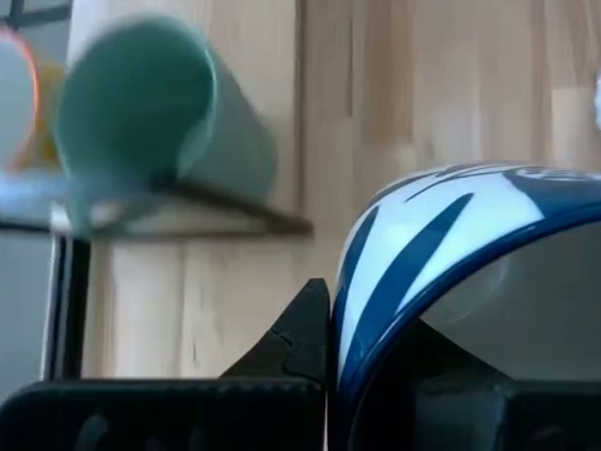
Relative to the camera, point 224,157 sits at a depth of 19.0 cm.
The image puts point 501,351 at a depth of 12.5 cm.
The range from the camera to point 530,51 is 27.0 cm.
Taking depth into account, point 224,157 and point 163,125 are 8.5 cm apart.
